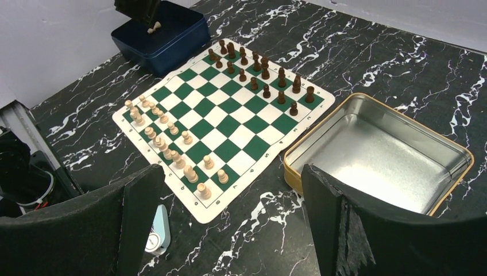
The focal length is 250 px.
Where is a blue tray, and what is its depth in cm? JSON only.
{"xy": [159, 50], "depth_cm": 54.3}
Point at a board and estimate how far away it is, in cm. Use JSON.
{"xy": [242, 127], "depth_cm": 46.3}
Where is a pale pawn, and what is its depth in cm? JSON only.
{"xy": [205, 192], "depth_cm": 38.5}
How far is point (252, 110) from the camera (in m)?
0.484
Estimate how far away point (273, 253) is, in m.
0.339
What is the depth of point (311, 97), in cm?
46.9
